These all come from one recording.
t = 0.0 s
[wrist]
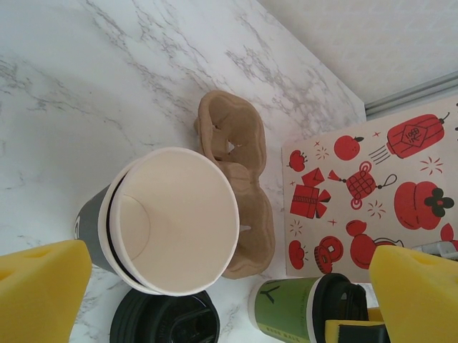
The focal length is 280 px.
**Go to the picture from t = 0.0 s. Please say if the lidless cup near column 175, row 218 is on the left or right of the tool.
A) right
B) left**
B

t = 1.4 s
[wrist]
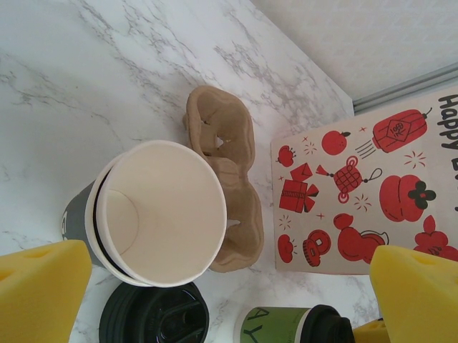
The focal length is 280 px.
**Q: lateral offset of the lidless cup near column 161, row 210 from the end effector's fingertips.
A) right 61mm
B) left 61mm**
B

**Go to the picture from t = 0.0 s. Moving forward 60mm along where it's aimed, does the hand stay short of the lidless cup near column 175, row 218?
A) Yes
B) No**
A

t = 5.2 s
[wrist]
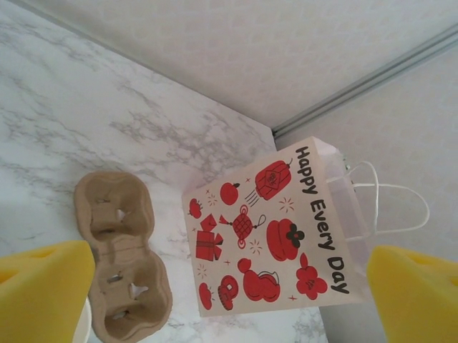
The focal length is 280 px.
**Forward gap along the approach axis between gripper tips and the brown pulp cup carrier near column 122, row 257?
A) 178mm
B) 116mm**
A

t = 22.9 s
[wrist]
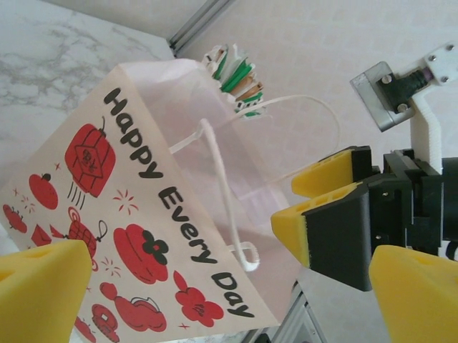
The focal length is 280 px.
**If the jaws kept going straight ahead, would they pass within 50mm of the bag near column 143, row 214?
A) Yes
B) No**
B

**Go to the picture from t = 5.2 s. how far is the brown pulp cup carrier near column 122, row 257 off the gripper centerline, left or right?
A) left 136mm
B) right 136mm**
A

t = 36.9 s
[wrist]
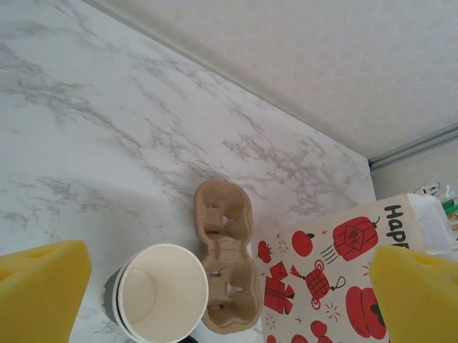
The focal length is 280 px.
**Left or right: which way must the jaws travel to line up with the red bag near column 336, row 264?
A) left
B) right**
B

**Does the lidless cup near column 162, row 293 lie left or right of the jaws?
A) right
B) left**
B

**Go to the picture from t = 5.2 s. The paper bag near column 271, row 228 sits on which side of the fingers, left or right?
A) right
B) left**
A

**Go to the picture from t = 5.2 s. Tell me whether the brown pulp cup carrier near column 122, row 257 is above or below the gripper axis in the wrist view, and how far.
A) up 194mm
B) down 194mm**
B

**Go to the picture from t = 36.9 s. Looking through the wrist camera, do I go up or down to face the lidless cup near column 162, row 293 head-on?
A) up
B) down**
B

